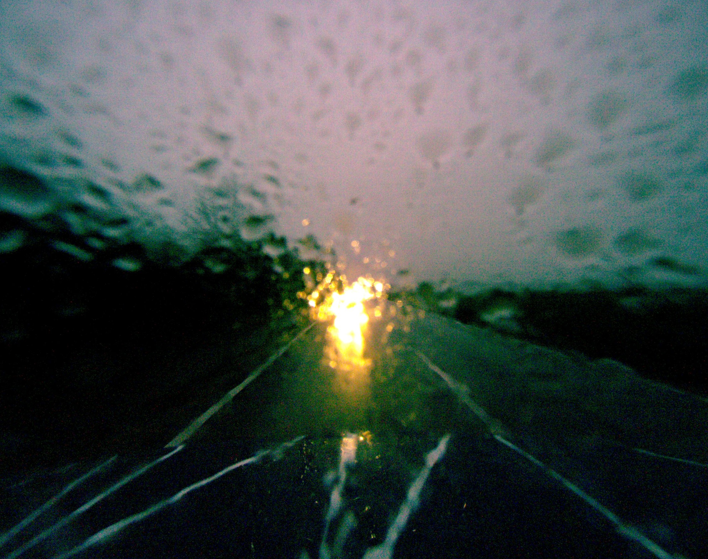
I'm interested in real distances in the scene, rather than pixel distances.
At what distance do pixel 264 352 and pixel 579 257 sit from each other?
25.7 feet

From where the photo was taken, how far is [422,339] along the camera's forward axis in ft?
29.6

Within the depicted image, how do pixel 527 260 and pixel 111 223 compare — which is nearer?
pixel 527 260

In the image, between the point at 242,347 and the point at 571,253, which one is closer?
the point at 571,253

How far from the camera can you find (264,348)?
8917mm

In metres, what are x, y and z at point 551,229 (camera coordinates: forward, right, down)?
(2.45, 1.67, -0.42)

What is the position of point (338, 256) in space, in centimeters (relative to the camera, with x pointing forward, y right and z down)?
(6039, -336, -468)

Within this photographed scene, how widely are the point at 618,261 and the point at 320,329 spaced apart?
35.7 feet

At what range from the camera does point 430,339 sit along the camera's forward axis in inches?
354

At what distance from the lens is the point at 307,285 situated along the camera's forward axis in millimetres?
48625

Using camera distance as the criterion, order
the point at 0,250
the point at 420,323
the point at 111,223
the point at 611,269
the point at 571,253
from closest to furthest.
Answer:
the point at 611,269 < the point at 571,253 < the point at 0,250 < the point at 111,223 < the point at 420,323

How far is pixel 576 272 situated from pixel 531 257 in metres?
0.34

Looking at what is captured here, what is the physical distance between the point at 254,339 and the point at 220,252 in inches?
340

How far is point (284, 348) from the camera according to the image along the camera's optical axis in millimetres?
8145

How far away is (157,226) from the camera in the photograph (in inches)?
400

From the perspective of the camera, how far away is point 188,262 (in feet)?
49.3

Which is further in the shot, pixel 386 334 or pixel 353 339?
pixel 386 334

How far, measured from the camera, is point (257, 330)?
13.8m

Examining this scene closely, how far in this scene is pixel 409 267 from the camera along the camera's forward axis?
8.57 feet

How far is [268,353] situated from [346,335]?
3003mm

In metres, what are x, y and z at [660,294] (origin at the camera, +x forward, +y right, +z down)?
(53.49, 57.26, 2.97)

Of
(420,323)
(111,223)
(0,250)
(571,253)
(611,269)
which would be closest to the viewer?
(611,269)

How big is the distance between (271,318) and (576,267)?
739 inches
